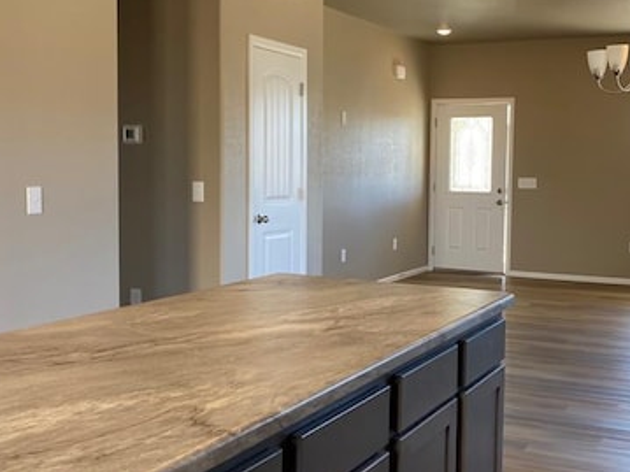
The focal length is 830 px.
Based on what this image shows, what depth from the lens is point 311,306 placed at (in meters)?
2.48

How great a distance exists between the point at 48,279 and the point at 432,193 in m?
6.67

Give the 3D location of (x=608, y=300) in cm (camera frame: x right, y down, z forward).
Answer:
(286, 63, 785)

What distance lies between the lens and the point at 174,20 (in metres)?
5.18

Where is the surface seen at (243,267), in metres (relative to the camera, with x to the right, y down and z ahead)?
(-0.45, 0.20, 5.32)

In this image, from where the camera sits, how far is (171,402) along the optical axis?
149cm

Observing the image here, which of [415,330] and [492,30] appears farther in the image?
[492,30]

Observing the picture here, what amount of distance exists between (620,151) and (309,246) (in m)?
4.58

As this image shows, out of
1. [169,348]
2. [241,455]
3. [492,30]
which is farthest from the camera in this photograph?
[492,30]

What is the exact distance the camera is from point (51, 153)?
3956 mm

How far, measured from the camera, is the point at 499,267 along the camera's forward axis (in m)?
9.72

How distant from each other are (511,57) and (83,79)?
6484 millimetres

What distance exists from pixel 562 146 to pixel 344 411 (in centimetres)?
820

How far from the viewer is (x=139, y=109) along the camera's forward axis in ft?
17.8

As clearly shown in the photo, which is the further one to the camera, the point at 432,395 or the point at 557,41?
the point at 557,41

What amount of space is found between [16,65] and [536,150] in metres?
6.85

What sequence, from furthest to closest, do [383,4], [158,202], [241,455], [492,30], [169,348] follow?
[492,30]
[383,4]
[158,202]
[169,348]
[241,455]

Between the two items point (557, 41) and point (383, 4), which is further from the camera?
point (557, 41)

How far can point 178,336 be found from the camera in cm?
206

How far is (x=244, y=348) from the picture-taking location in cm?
193

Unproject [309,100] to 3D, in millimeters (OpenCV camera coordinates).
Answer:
(-32, -974, 6016)

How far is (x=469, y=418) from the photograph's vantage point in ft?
7.59

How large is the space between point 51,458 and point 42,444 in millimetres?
68
